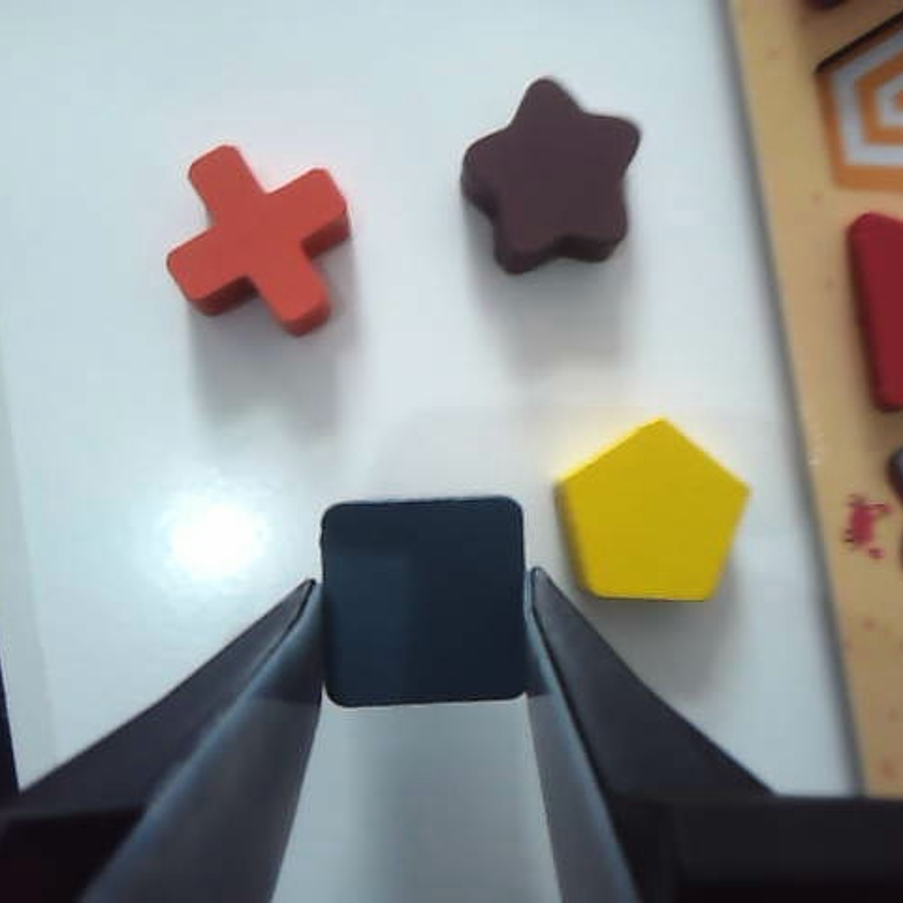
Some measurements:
How wide is the brown star block at (554, 174), for grasping purposes? Answer in a sentence. A gripper closing on the brown star block at (554, 174) needs an opening of about 3.0 centimetres.
Identify the one closer to the camera: the dark navy cube or the orange cross block at (260, 237). Answer in a sentence. Looking at the dark navy cube and the orange cross block at (260, 237), what sits nearer the lens is the dark navy cube.
Please report the distance between the lens and the brown star block at (554, 174). Answer in a sentence. The distance between the lens and the brown star block at (554, 174) is 15.9 centimetres.
